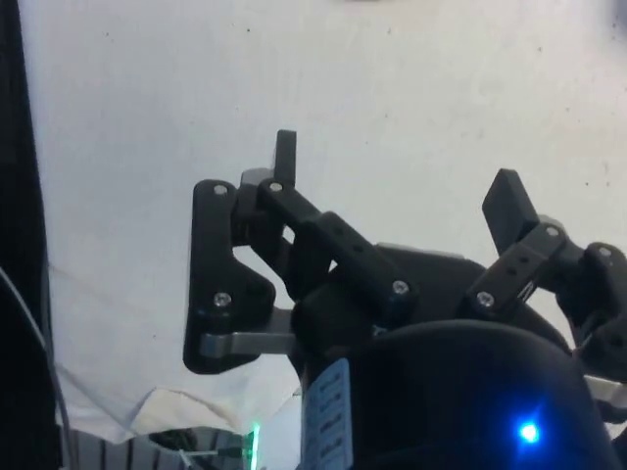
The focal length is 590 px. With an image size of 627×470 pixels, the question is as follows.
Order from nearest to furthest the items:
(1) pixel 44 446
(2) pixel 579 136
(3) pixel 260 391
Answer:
(2) pixel 579 136
(3) pixel 260 391
(1) pixel 44 446

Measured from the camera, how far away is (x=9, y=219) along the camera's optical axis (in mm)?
624

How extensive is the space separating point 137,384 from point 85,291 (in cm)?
17.7

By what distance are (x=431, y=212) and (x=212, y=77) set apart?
0.26 metres

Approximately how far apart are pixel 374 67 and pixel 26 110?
316 mm

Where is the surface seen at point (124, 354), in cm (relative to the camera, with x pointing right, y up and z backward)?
(-24.3, -13.9, -76.4)

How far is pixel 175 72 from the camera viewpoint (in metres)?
0.52

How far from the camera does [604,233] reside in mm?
629

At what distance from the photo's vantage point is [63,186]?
23.44 inches

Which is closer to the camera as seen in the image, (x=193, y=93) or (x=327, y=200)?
(x=193, y=93)

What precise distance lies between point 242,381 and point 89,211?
0.31 m

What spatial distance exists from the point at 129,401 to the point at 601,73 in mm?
694

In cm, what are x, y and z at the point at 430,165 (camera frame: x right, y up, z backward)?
(11.1, 7.7, -57.6)

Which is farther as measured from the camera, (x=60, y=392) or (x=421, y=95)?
(x=60, y=392)

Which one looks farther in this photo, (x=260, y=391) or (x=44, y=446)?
(x=44, y=446)

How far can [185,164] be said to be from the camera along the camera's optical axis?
57.7cm

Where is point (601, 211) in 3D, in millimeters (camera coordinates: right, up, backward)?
(289, 35, -609)

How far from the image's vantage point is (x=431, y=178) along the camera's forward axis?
585 millimetres

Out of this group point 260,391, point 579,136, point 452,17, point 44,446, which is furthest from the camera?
point 44,446

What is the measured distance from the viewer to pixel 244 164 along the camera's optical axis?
577 mm

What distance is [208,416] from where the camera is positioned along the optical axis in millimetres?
826

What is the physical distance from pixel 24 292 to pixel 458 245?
19.54 inches

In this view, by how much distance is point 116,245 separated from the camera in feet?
2.12
